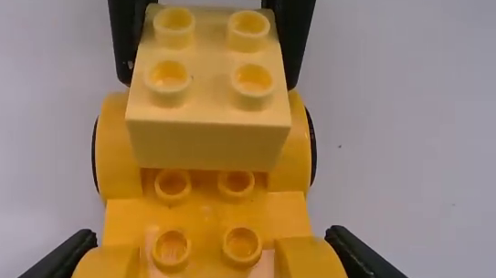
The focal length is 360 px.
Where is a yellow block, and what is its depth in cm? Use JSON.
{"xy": [208, 106], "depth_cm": 7.1}
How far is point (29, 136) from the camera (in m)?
0.13
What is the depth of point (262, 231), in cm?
8.7
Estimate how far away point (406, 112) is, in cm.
13.4
